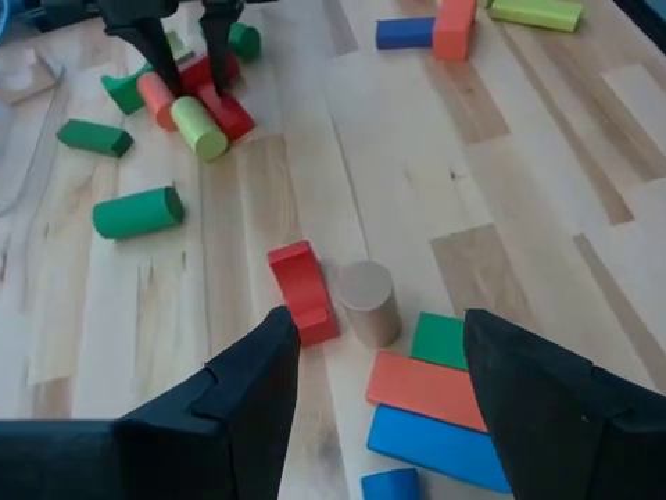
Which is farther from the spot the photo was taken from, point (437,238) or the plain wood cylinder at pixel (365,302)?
point (437,238)

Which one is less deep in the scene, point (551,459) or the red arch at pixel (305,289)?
point (551,459)

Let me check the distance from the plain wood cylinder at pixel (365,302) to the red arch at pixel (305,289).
around 3 in

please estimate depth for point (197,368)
around 12 in

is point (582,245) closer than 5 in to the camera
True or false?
false

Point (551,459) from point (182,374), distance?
around 11 in

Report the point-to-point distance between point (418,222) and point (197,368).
around 7 in

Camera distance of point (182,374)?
around 12 in

